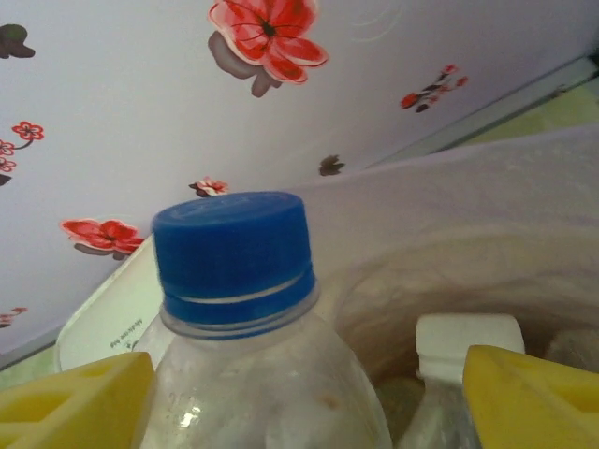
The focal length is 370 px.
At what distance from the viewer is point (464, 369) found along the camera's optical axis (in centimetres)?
9.5

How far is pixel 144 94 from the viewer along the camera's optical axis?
0.295 meters

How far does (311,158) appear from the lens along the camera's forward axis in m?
0.422

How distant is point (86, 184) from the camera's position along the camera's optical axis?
368 millimetres

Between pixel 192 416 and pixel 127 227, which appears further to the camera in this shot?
pixel 127 227

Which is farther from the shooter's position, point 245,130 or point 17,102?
point 245,130

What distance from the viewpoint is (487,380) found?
0.083 meters

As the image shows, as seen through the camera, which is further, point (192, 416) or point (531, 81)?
point (531, 81)

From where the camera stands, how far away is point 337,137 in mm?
401

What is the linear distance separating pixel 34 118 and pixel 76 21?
0.323 feet

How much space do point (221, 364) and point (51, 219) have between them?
1.338 feet

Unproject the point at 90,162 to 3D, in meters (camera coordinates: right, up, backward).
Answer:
(-0.201, 0.060, -0.344)

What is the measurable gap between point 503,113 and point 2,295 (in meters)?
0.697

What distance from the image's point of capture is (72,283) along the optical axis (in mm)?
539

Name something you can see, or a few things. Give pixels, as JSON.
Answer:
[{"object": "white-capped bottle", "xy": [468, 341]}]

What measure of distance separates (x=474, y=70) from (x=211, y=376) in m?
0.385

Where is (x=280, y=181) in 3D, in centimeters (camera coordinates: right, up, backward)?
(-2.7, 5.3, -44.6)

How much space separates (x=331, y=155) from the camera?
1.398 ft
